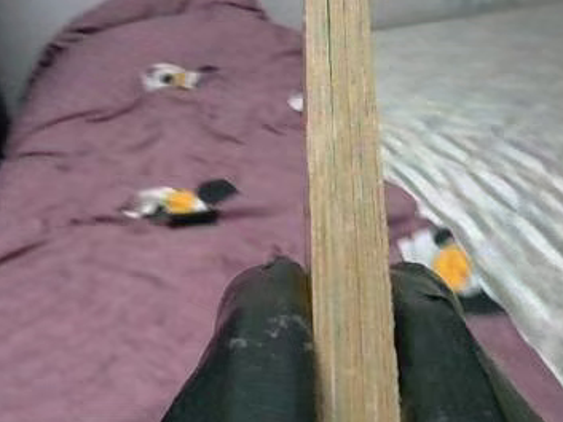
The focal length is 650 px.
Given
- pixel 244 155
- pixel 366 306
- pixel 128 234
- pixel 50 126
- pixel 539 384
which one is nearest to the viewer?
pixel 366 306

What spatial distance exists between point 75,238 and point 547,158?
54.5cm

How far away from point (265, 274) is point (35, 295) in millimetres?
587

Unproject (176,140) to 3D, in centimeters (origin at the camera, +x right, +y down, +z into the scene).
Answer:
(-14.4, -9.5, 89.4)

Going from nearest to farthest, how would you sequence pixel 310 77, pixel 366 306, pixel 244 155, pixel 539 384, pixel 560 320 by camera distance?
pixel 366 306 < pixel 310 77 < pixel 539 384 < pixel 560 320 < pixel 244 155

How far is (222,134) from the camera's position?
89.8 centimetres

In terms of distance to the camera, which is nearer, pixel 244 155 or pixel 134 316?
pixel 134 316

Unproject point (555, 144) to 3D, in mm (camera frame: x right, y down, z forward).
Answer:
(333, -81, 795)

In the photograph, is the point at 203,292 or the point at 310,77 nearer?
the point at 310,77

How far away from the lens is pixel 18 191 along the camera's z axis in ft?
2.76

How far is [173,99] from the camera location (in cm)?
104.0

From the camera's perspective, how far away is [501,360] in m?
0.44

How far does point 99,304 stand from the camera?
58.8 cm

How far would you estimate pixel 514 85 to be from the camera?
100.3 cm

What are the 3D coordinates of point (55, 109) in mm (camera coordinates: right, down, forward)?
(-360, -161, 1049)

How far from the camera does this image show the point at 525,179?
72.7 centimetres

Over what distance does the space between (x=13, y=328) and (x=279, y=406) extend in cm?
57.5

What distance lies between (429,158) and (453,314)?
0.75 metres

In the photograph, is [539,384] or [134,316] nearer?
[539,384]

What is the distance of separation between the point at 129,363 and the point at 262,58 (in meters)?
0.78

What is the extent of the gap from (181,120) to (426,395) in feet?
3.01

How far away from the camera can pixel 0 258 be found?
2.302 ft

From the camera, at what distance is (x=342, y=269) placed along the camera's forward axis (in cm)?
7.5
